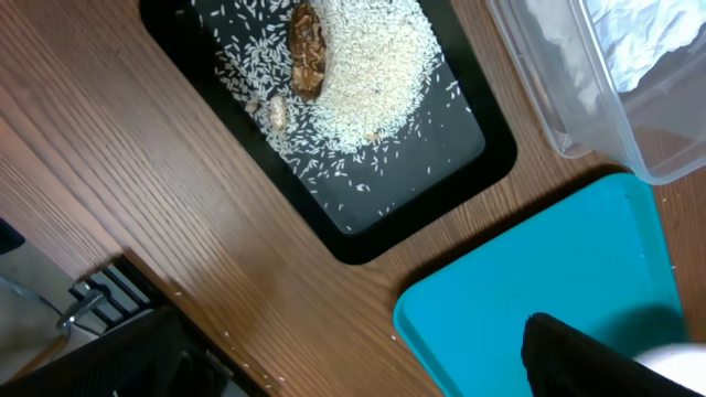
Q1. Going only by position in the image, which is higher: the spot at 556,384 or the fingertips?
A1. The fingertips.

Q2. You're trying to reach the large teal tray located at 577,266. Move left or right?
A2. Right.

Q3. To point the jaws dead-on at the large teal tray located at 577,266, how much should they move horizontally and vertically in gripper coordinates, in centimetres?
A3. 25.7cm to the right; 17.7cm down.

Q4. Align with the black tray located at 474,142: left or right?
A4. Right.

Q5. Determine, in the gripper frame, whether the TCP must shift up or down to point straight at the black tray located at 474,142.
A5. Down.

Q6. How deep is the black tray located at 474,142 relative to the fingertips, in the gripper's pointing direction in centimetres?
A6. 25.4cm.

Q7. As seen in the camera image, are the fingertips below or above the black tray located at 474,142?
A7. Below.

